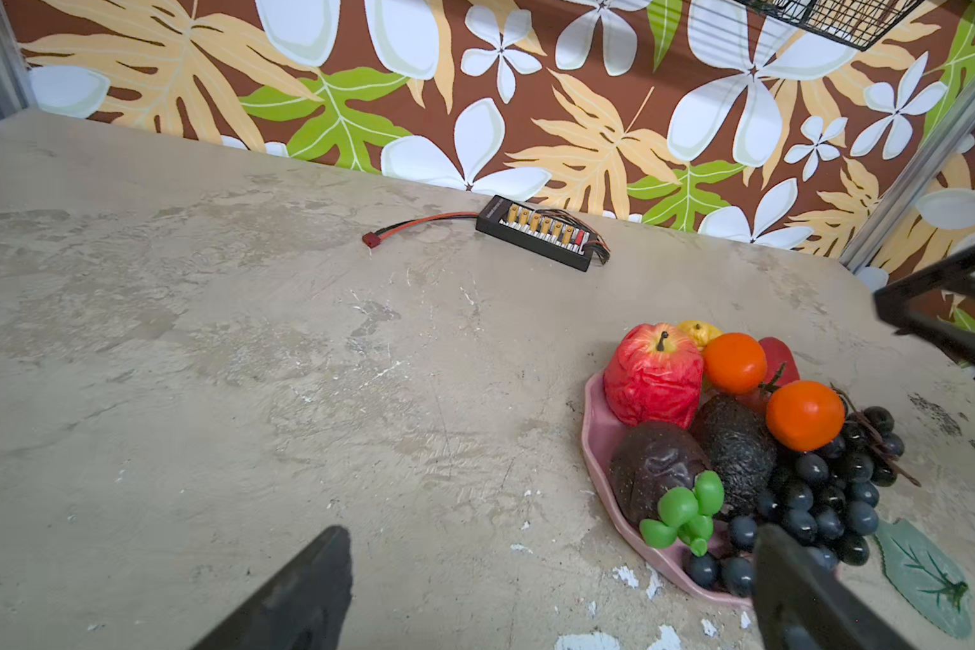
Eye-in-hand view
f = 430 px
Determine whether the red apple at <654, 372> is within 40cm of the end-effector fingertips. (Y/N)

Y

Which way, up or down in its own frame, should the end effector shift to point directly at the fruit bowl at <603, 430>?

down

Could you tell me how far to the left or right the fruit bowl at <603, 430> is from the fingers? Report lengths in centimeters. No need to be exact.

right: 4cm

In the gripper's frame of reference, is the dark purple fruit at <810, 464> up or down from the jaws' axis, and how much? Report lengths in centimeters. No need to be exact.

down: 11cm

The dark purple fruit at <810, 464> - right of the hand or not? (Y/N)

Y

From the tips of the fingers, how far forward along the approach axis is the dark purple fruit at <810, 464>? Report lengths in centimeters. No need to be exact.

14cm

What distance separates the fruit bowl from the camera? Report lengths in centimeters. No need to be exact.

31cm

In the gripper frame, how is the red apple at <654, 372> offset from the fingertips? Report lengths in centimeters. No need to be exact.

right: 7cm, down: 8cm and forward: 18cm

